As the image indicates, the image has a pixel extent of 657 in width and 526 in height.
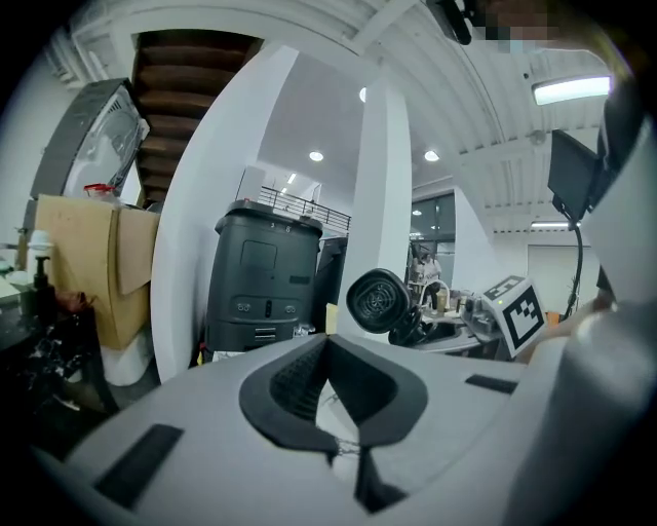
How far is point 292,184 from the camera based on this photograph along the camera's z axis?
5.741 meters

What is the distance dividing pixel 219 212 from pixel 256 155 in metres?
2.057

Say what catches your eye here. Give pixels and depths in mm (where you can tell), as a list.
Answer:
- cardboard box (91, 257)
- dark grey machine (266, 277): 700 mm

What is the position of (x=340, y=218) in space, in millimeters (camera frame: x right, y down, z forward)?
(634, -1885, 6815)

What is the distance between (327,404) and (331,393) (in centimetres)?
3.3

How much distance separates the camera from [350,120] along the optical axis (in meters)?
3.261

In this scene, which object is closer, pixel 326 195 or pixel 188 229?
pixel 188 229

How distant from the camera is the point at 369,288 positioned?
0.520 ft

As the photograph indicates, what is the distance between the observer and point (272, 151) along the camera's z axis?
15.043 feet

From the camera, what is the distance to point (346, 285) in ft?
2.492

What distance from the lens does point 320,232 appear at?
851mm

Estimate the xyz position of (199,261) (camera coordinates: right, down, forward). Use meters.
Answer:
(-0.764, 0.008, 0.785)

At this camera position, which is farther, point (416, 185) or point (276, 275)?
point (416, 185)

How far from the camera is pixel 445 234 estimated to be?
175.53 inches

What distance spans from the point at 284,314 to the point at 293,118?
4.985m

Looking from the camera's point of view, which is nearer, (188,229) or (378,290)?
(378,290)

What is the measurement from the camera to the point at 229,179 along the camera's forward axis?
3.508ft

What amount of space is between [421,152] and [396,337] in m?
5.804
